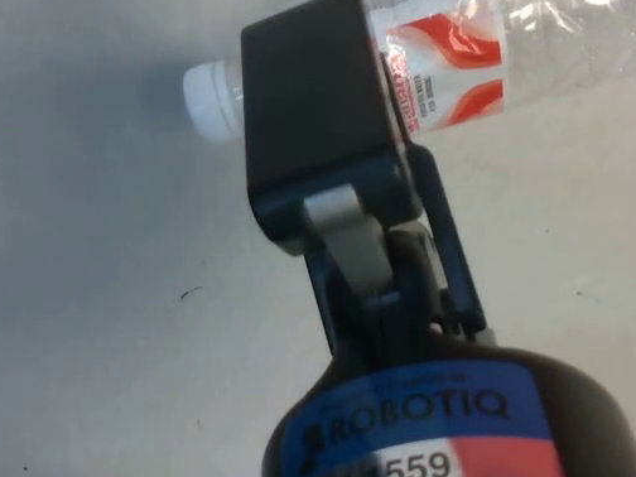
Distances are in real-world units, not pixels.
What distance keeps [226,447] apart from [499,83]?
346mm

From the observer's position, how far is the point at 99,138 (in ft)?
1.176

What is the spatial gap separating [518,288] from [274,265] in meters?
0.143

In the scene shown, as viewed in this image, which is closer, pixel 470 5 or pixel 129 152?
pixel 470 5

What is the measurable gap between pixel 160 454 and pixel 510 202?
302mm

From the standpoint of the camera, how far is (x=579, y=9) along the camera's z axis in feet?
0.883

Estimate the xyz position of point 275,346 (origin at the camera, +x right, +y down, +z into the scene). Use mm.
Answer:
(-26, 66, 468)

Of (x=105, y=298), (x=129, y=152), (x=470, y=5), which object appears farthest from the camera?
(x=105, y=298)

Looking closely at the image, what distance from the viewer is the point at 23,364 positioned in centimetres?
46.2

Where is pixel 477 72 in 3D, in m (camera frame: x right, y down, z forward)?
(0.057, -0.060, 0.281)

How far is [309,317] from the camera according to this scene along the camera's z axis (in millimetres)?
452

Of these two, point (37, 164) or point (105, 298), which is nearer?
point (37, 164)

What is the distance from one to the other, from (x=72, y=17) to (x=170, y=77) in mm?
47

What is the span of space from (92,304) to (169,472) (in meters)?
0.179

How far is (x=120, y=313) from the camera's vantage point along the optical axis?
438 mm

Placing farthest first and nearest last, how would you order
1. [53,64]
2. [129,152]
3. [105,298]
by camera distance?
[105,298], [129,152], [53,64]

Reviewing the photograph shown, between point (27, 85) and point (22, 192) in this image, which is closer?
point (27, 85)

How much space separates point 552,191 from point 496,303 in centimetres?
8.5

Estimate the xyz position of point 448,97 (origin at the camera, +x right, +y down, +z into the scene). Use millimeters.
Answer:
(49, -53, 290)

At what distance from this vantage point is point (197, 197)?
0.386 m

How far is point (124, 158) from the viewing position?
36.7cm

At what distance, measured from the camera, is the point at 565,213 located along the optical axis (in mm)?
413

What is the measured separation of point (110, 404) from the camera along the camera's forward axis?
0.494 meters
